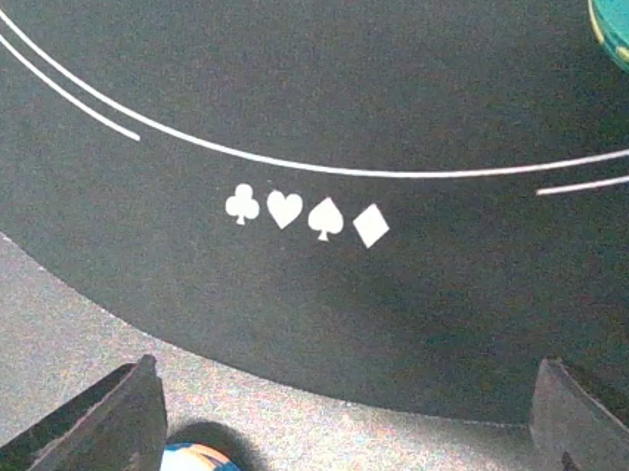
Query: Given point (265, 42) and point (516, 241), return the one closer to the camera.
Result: Closer: point (516, 241)
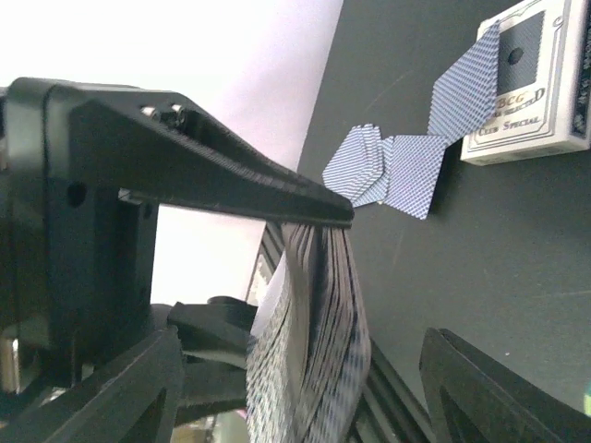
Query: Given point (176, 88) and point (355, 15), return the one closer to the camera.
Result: Closer: point (355, 15)
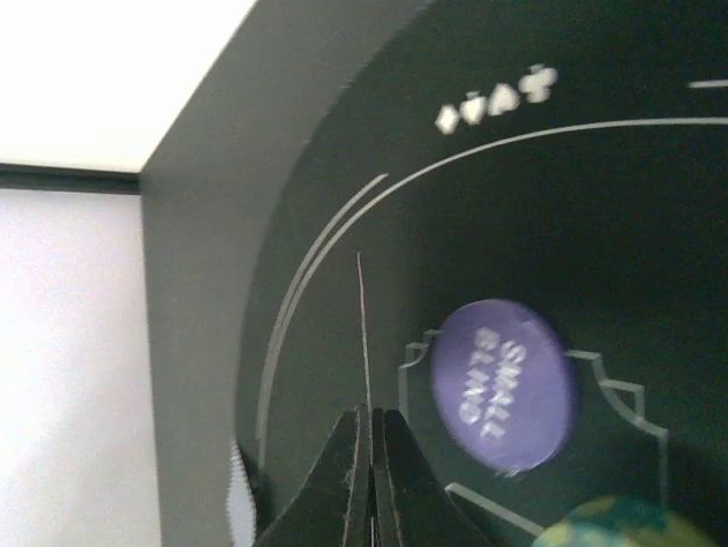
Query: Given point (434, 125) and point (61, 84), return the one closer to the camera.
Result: Closer: point (434, 125)
